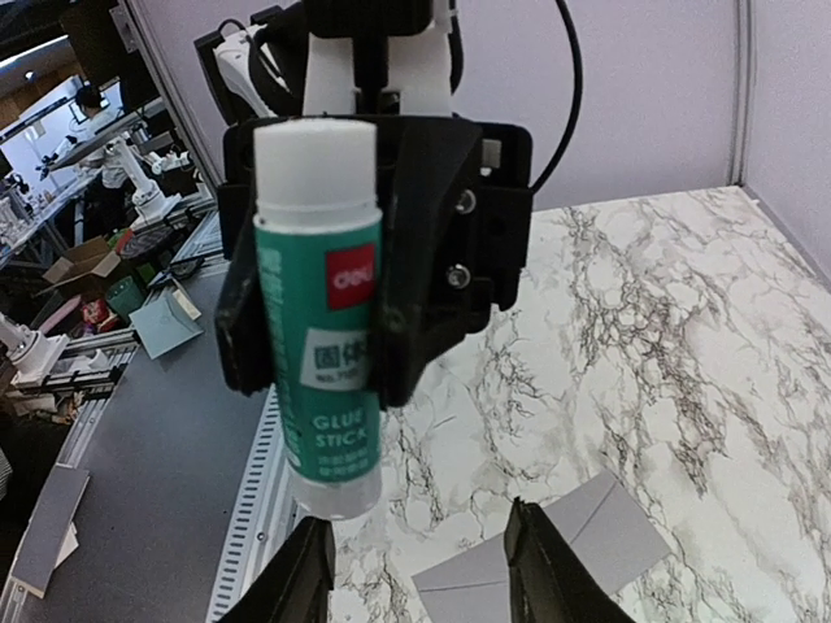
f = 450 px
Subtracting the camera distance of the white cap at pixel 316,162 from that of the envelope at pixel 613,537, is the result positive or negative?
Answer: positive
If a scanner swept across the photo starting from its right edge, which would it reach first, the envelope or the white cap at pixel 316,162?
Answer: the envelope
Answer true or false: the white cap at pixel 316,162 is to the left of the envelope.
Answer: true
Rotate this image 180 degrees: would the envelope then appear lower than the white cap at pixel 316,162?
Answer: no
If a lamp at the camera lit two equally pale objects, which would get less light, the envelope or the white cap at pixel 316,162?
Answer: the envelope
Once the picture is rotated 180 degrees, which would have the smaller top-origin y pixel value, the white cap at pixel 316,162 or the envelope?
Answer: the envelope
